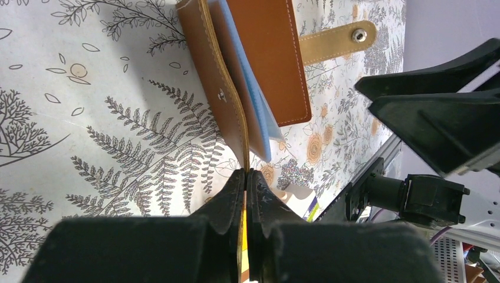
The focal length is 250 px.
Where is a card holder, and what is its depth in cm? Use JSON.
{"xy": [250, 91], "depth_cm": 12.6}
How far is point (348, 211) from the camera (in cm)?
45.3
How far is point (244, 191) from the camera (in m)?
0.110
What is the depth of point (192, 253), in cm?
3.1
